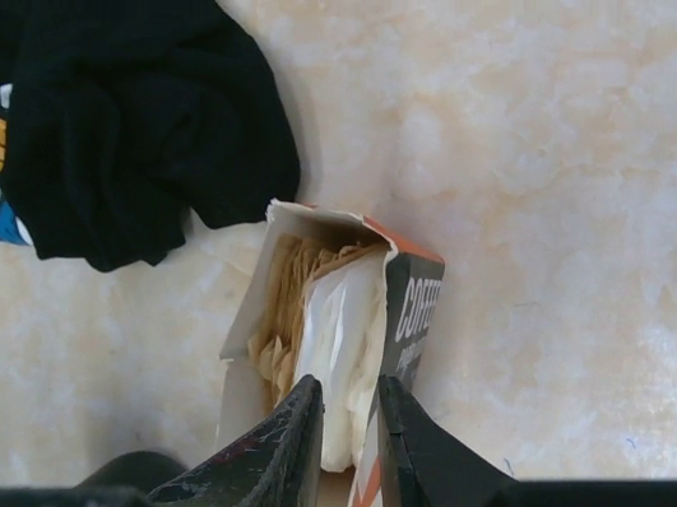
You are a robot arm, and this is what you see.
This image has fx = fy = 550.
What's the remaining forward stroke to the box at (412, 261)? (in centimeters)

around 7.4 centimeters

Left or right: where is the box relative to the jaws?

right

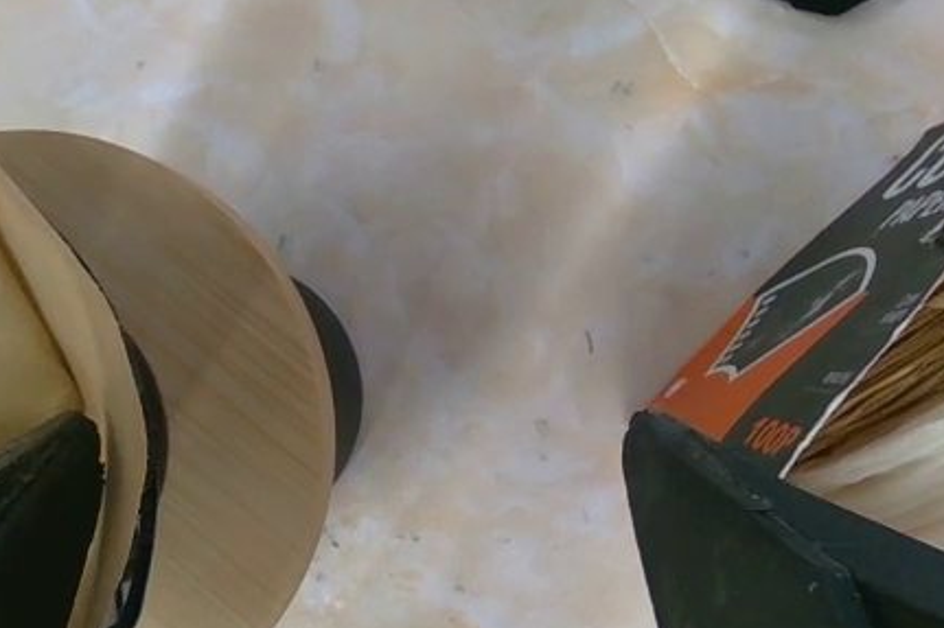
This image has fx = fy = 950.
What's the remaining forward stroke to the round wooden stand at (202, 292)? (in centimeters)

around 3.4 centimeters

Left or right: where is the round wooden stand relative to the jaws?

left

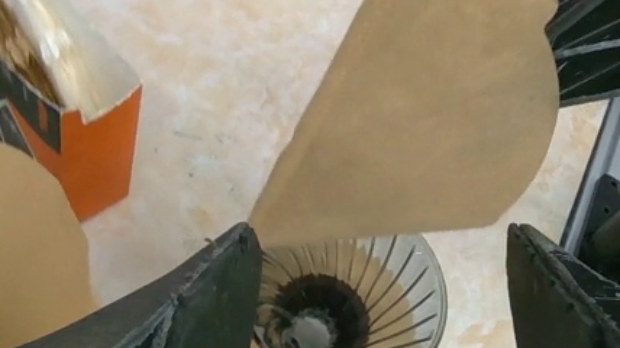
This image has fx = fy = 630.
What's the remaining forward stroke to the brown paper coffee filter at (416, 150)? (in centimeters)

around 4.3 centimeters

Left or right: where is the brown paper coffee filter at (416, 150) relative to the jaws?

right

